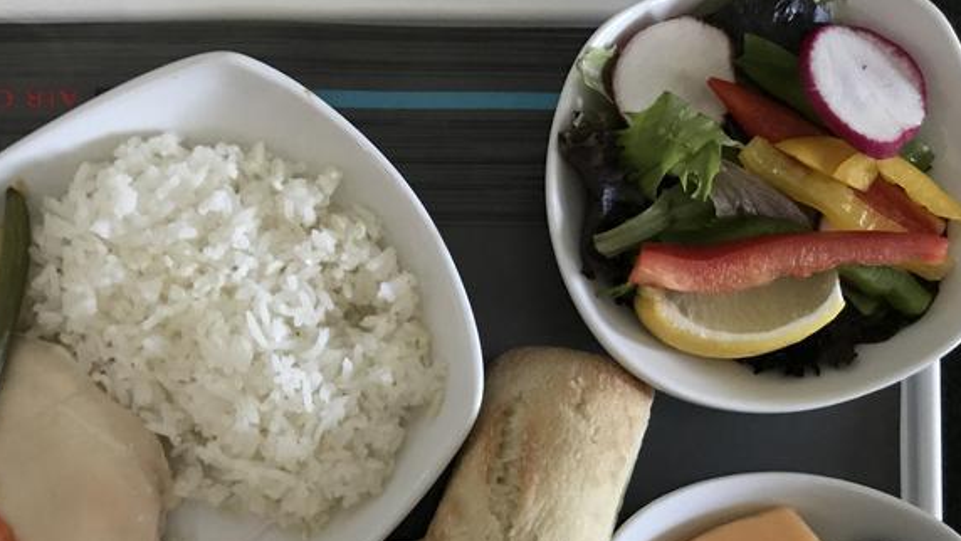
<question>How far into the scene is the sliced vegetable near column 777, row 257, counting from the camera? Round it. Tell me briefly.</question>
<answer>Looks like 22 inches.</answer>
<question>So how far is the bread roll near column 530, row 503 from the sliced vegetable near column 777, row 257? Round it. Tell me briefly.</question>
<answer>approx 4 inches</answer>
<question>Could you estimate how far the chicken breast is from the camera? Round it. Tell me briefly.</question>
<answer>About 22 inches.</answer>
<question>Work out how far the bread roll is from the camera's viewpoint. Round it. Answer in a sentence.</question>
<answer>I'd say 21 inches.</answer>
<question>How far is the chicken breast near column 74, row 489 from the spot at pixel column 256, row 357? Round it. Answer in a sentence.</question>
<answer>It comes to 3 inches.</answer>
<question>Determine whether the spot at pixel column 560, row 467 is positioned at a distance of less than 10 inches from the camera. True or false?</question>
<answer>false</answer>
